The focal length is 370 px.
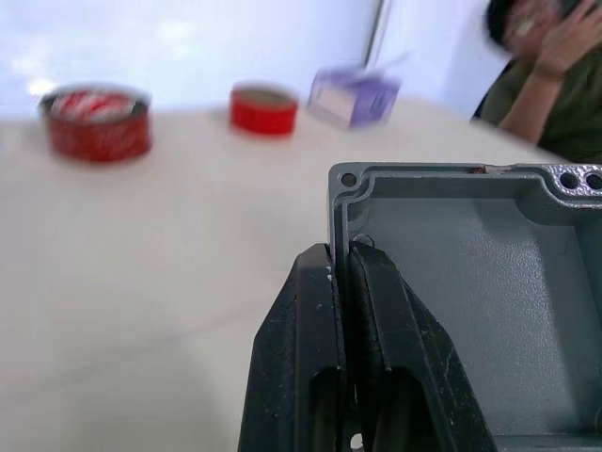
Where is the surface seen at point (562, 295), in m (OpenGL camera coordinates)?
(0.075, -0.020, -0.104)

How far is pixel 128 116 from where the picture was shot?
414 millimetres

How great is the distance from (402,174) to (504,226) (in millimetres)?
39

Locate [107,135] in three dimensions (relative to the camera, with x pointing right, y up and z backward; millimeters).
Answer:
(-211, 98, -397)

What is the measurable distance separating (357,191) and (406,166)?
0.016 metres

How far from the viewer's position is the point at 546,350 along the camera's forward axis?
9.9 centimetres

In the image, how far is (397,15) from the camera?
2.846ft

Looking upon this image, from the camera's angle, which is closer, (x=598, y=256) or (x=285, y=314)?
(x=285, y=314)

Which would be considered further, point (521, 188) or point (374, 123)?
point (374, 123)

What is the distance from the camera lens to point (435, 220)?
0.359 feet

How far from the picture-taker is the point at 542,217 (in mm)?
110

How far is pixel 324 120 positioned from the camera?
67.5 centimetres

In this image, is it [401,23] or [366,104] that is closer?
[366,104]

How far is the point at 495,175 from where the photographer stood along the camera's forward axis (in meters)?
0.104

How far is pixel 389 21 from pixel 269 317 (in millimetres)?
962

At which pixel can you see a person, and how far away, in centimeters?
(550,71), 85.3 centimeters

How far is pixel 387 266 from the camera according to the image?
2.97 inches

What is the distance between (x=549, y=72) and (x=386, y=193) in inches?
39.35
